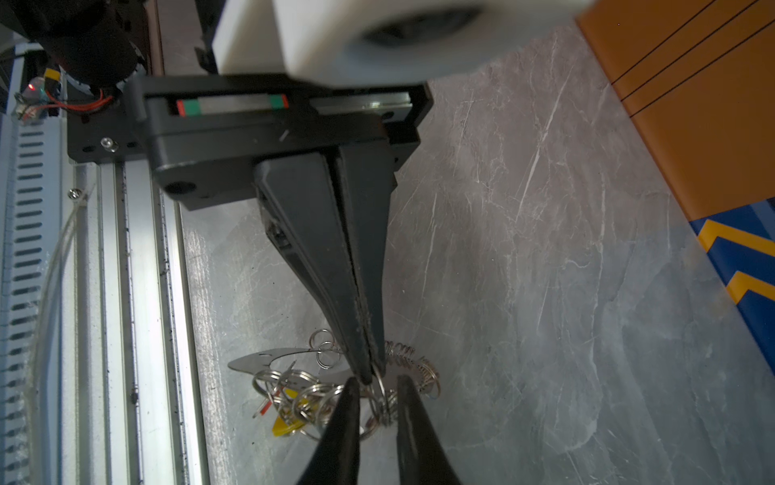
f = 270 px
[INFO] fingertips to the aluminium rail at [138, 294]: 10.2 in
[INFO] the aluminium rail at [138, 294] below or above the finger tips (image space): Above
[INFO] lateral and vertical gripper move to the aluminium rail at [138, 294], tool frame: Left 8.3 in / down 2.6 in
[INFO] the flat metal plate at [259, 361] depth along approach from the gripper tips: 4.4 in
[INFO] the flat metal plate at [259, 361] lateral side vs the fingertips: Left
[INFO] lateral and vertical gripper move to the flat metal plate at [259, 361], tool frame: Left 4.1 in / down 4.7 in
